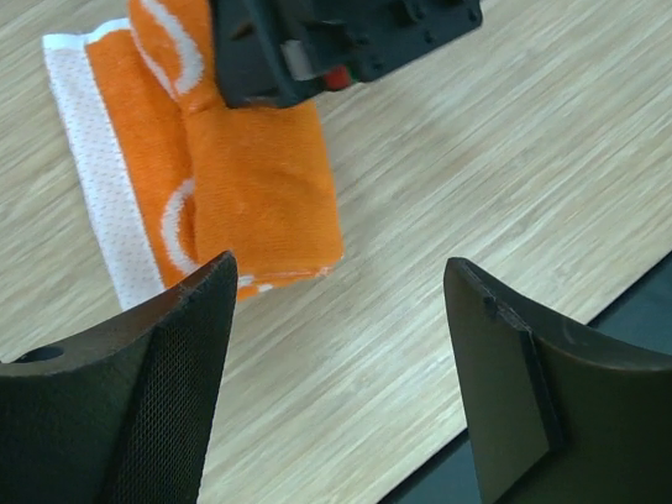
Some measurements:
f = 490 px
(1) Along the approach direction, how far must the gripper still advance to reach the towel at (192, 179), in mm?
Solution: 65
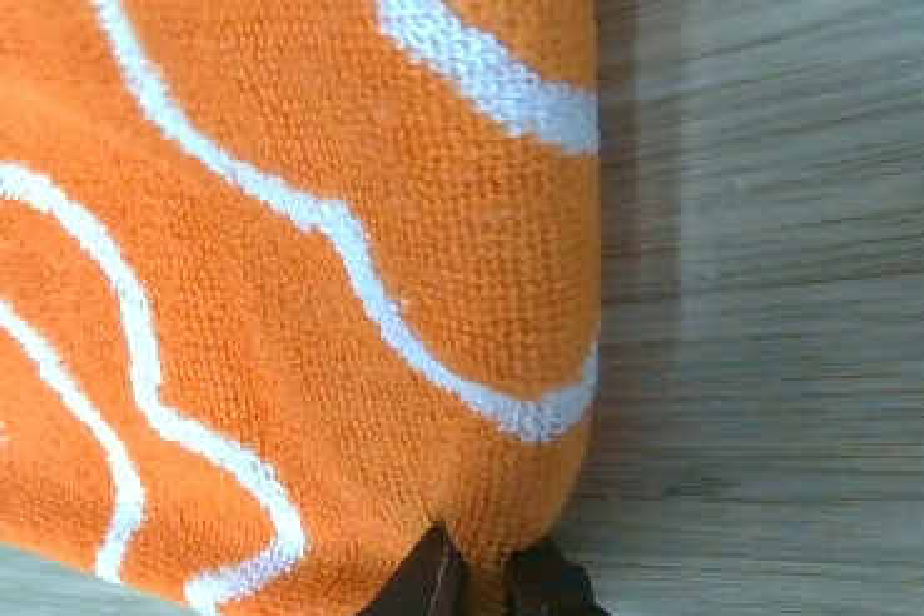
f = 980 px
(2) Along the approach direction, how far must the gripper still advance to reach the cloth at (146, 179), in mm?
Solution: 36
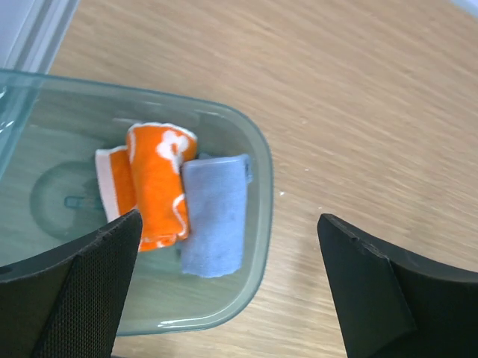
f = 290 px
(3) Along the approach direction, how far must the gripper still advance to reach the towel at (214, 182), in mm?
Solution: 122
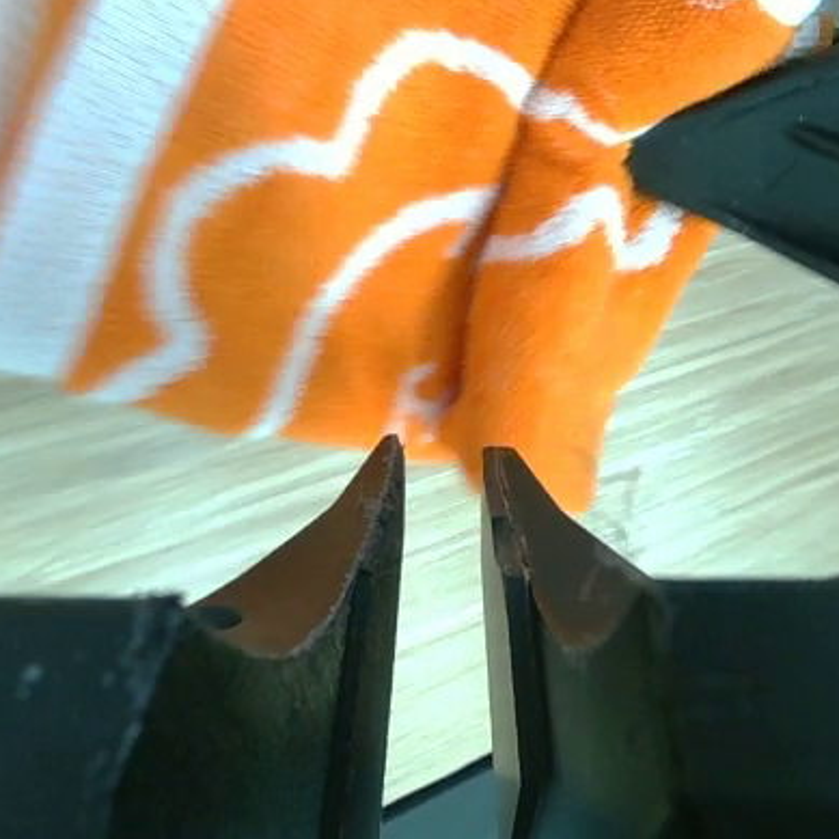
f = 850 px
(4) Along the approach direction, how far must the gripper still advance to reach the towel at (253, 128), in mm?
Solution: 48
